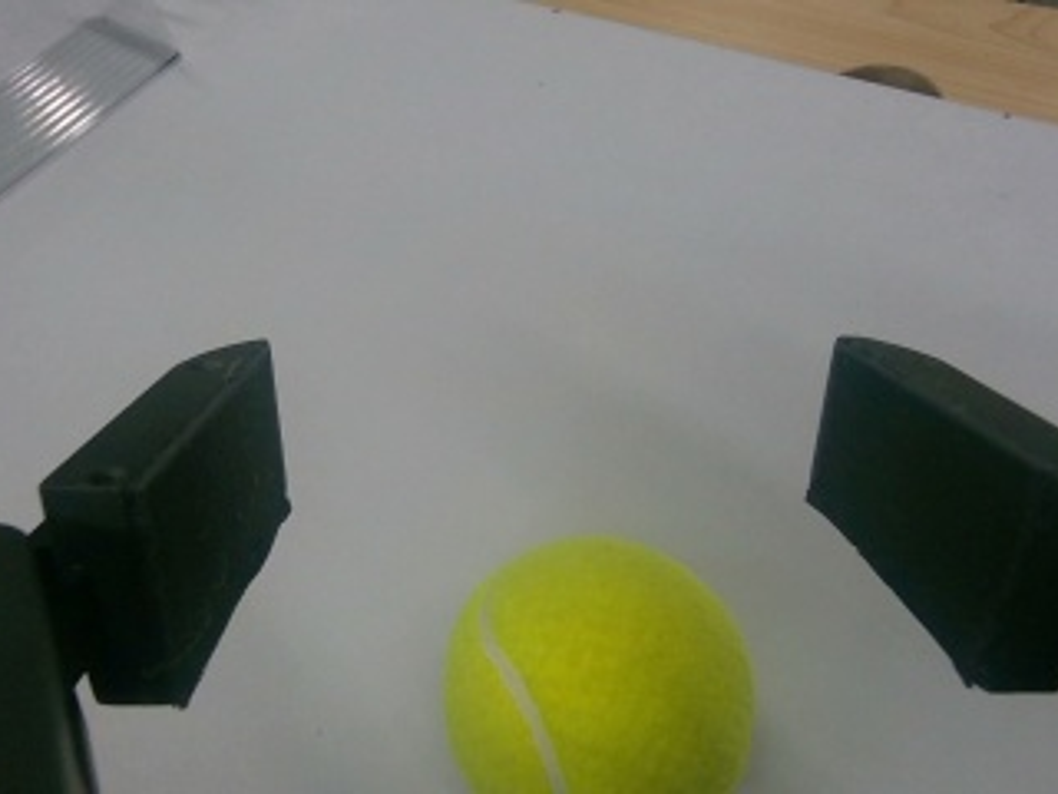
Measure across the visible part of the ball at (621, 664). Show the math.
True span ≈ 6.2 cm
Opposite edges: (444, 664), (748, 664)
Span in the image = 748 - 444 = 304 px
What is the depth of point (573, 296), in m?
0.259
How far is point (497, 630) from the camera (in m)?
0.142
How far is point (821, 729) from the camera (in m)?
0.174
